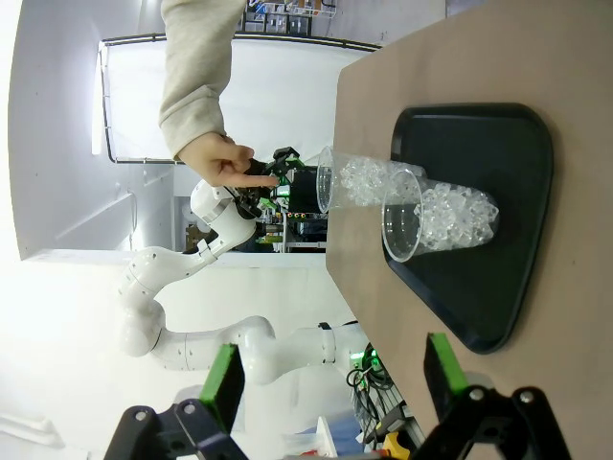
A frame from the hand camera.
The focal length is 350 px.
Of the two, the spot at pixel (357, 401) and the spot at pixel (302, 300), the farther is the spot at pixel (302, 300).
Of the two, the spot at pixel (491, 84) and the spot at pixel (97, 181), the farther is the spot at pixel (97, 181).
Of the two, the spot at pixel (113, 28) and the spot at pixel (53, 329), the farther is the spot at pixel (113, 28).
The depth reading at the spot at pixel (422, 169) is 47 centimeters.
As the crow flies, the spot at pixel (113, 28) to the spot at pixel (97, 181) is 166 centimeters.
